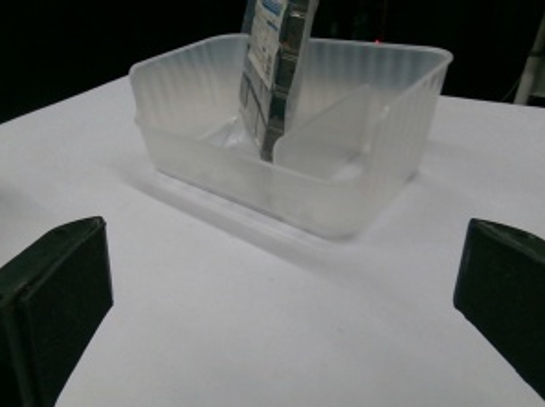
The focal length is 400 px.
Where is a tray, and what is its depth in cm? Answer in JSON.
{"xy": [399, 118], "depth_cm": 24.1}
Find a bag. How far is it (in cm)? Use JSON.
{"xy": [276, 55], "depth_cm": 26.9}
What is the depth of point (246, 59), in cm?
37.0
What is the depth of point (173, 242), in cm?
29.0
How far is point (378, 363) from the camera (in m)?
0.20
